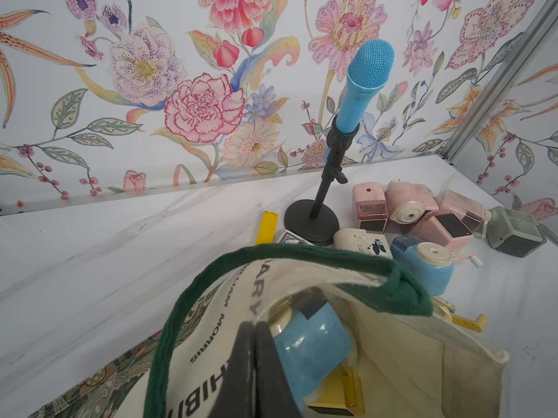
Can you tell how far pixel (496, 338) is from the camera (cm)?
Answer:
Looks like 39.6 centimeters.
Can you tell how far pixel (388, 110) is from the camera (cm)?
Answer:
Looks like 60.4 centimeters.
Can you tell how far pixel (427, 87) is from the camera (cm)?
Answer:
Looks like 60.2 centimeters.
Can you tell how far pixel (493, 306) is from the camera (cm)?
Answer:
Looks like 43.1 centimeters.
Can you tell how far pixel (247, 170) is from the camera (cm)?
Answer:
Looks like 57.0 centimeters.
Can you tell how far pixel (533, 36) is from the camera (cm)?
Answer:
Looks like 58.8 centimeters.
